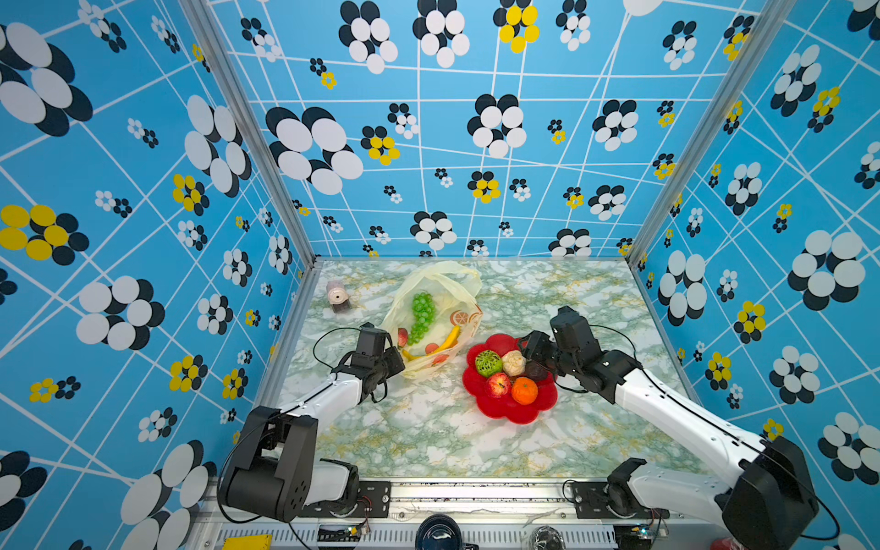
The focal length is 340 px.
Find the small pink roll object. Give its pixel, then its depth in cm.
(337, 292), 102.2 cm
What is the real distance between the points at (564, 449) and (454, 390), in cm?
30.7
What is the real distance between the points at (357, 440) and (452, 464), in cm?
24.1
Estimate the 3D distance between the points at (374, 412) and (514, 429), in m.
0.362
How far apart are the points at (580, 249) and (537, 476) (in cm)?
78.6
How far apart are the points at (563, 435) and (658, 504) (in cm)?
26.7
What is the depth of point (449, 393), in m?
0.913
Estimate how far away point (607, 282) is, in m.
1.162
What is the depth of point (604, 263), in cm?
121.8
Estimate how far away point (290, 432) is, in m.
0.443
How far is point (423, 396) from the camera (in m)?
0.908
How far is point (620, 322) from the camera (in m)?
1.052
